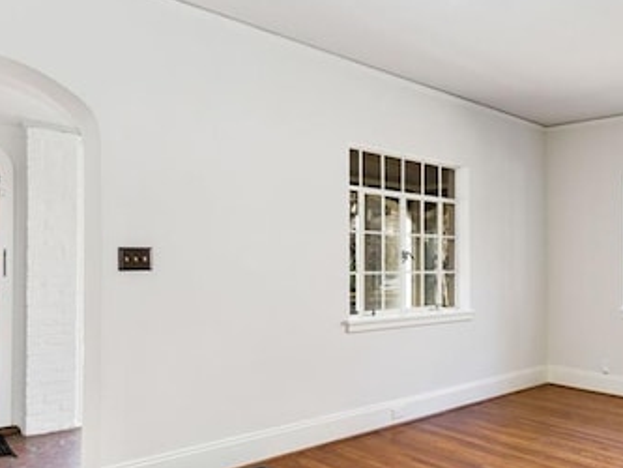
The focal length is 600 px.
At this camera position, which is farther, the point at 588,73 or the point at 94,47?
the point at 588,73

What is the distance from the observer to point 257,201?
401cm

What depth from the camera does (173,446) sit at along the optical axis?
3.62 meters

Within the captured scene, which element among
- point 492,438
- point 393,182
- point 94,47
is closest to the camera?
point 94,47

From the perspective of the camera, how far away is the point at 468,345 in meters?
5.35

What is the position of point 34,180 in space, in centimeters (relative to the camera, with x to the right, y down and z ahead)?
(-213, -42, 510)

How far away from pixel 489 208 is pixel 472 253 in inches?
19.8

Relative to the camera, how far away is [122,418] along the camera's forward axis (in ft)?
11.3

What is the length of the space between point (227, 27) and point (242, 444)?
261cm

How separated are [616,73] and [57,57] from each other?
12.5 ft

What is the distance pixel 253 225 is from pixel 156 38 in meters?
1.23

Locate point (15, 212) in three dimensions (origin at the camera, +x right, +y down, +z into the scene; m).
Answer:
(-2.32, -0.17, 5.22)

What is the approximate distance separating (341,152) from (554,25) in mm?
1704

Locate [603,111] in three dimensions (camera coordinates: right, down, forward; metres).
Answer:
(2.82, -1.19, 5.49)

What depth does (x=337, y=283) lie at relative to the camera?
173 inches

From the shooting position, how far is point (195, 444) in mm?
3705

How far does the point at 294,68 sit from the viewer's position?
13.8 ft

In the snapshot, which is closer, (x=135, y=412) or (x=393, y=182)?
(x=135, y=412)

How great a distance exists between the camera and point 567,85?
4.74 metres

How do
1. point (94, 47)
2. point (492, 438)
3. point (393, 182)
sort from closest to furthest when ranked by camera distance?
point (94, 47) → point (492, 438) → point (393, 182)

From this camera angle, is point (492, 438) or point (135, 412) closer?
point (135, 412)

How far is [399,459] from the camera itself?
3.92 meters

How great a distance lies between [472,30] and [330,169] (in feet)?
4.50
